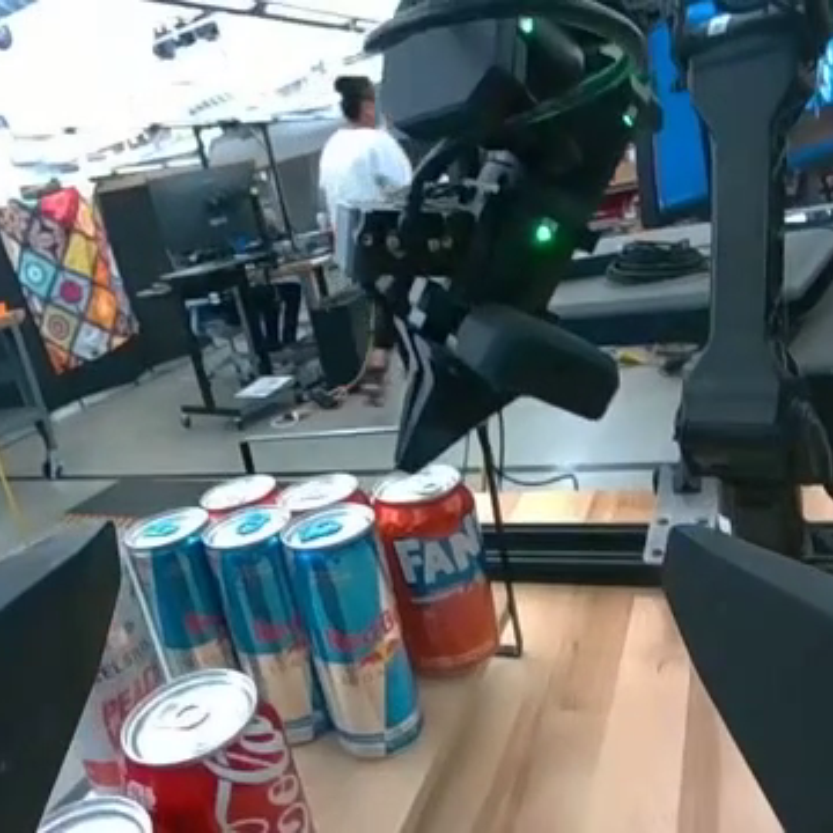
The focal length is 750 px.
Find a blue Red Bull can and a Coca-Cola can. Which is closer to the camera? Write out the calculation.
Blue Red Bull can: at (244, 547), depth: about 40.6 cm
Coca-Cola can: at (214, 776), depth: about 26.6 cm
Comparison: 26.6 < 40.6
Answer: Coca-Cola can
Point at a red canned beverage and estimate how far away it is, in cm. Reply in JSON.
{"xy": [424, 500], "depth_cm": 43.7}
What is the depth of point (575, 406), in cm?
30.0
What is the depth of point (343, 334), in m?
4.481
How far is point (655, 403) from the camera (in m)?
3.253
